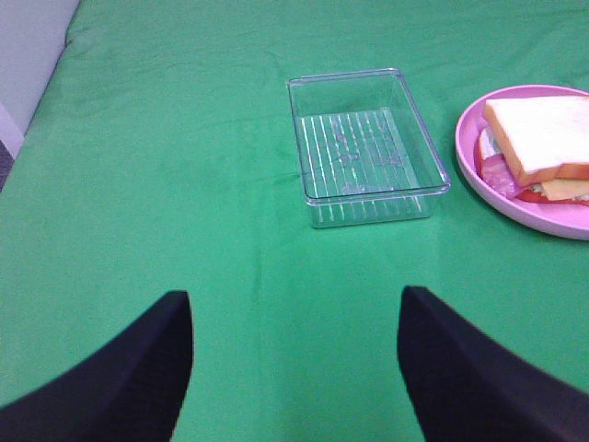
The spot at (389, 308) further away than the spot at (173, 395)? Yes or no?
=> Yes
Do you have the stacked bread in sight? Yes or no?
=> Yes
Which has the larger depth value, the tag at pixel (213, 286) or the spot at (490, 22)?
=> No tag in this image
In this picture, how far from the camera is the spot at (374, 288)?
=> 39.9 cm
